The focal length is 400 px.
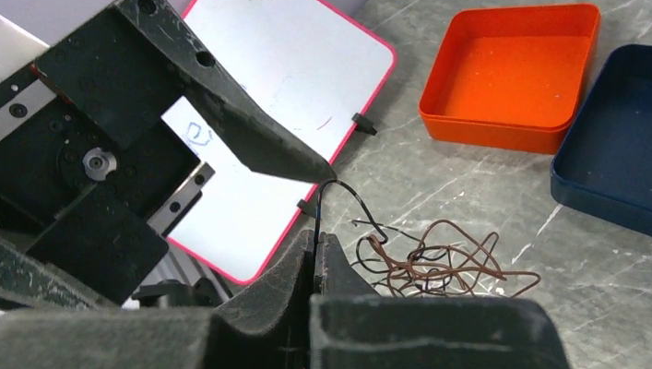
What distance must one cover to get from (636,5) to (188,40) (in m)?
0.594

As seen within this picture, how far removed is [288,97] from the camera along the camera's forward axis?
591mm

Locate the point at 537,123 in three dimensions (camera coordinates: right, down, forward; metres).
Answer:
(0.267, -0.078, 0.499)

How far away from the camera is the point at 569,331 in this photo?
15.36 inches

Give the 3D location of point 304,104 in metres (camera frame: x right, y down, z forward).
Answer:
(-0.031, -0.117, 0.592)

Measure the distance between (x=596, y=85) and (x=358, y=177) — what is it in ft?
1.030

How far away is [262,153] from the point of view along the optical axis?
194mm

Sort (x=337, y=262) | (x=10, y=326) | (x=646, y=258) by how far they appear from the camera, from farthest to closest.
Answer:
(x=646, y=258) > (x=337, y=262) > (x=10, y=326)

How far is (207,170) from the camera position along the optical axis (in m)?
0.224

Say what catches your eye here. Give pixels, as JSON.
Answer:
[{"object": "black cable", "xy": [318, 208]}]

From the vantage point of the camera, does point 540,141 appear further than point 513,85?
No

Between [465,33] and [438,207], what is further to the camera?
[465,33]

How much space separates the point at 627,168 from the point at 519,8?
0.248 meters

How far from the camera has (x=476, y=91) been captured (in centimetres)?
56.2

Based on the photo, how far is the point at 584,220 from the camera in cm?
42.8

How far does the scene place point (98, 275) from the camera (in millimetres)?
180

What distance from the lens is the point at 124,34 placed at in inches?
7.16

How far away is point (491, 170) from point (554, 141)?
0.080 metres
